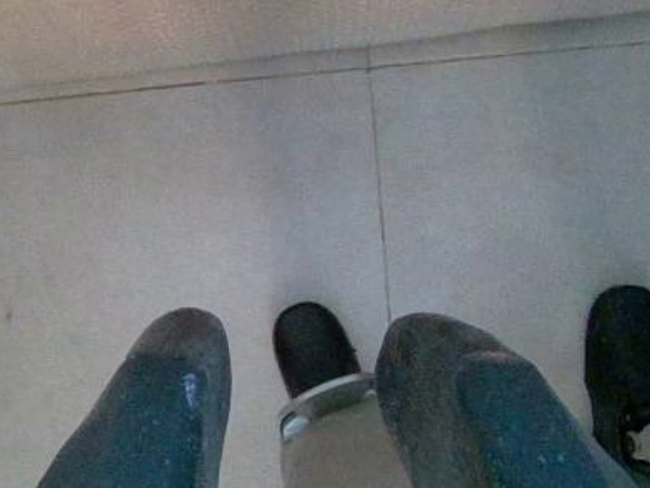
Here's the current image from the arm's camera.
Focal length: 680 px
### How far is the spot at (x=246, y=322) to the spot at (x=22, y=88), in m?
Somewhere around 0.32 meters.

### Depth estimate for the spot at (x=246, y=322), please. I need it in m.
It's about 0.65 meters away.

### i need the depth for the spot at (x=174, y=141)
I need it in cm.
Close to 66 centimeters.

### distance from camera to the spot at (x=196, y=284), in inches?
I'd say 26 inches.

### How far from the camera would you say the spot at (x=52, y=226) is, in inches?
Approximately 26 inches.

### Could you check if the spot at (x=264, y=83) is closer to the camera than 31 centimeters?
No

